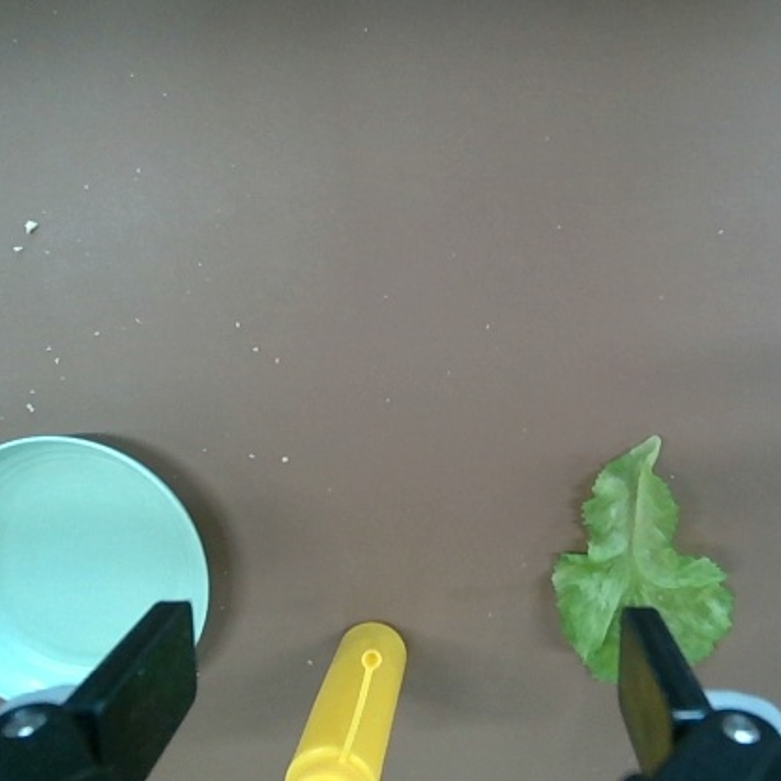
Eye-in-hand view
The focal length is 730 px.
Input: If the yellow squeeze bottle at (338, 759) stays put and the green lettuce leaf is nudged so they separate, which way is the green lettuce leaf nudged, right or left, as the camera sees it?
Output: right
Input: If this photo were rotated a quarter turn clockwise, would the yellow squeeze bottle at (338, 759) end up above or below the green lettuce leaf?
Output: above
